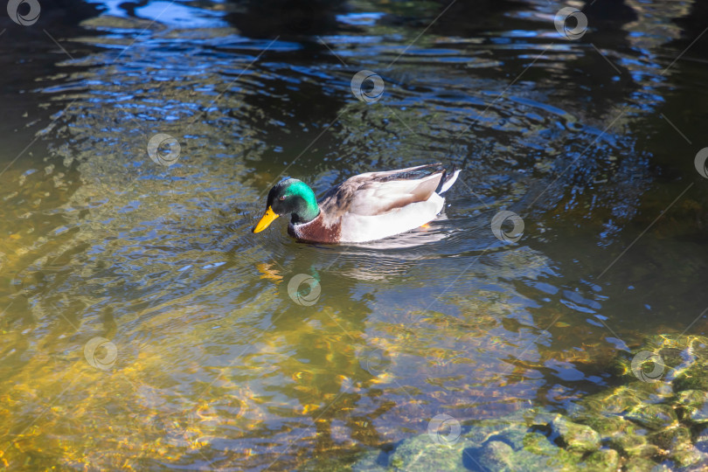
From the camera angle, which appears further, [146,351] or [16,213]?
[16,213]

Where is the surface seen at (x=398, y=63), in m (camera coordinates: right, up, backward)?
(0.67, 2.61, -9.95)

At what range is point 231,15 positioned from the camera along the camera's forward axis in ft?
40.1

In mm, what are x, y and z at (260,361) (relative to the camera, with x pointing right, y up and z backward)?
(-644, -868, -4562)

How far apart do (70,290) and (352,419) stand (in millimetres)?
2619

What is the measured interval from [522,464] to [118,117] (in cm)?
647

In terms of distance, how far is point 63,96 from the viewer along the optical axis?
28.8 ft

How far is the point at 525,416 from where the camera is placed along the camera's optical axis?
159 inches

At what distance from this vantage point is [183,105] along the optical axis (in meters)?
8.54

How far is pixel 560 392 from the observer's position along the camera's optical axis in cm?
423

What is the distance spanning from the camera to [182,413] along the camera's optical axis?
411 cm

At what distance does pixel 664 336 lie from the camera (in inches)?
184

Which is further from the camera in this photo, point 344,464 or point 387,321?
point 387,321

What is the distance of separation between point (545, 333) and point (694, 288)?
4.56ft

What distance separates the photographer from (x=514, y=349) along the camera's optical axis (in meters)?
4.64

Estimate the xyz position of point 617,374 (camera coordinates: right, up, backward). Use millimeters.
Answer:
(1743, -916, -4359)

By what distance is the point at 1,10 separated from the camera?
1220cm

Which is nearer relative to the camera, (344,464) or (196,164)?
(344,464)

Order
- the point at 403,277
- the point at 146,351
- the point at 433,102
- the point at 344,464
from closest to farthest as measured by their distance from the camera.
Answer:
the point at 344,464, the point at 146,351, the point at 403,277, the point at 433,102

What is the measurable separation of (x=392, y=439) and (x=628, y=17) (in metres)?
10.0

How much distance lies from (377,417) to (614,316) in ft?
6.76

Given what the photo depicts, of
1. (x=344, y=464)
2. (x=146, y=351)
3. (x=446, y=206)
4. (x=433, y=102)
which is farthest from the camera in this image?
(x=433, y=102)

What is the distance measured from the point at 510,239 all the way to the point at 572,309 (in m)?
1.14
